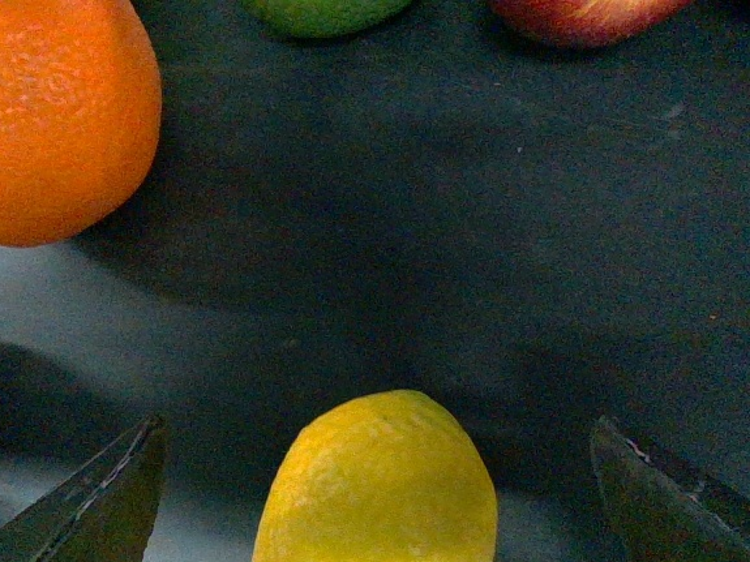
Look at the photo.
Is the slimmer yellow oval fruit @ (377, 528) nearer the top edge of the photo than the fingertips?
No.
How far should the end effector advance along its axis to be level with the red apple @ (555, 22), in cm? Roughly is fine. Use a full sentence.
Along the tool axis, the red apple @ (555, 22) sits beyond the tool tip by 9 cm.
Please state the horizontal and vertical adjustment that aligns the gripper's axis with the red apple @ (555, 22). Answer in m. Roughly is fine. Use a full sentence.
To center the red apple @ (555, 22) on the tool axis, the gripper moves 0.05 m to the right and 0.07 m up.
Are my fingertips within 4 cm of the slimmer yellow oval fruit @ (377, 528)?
yes
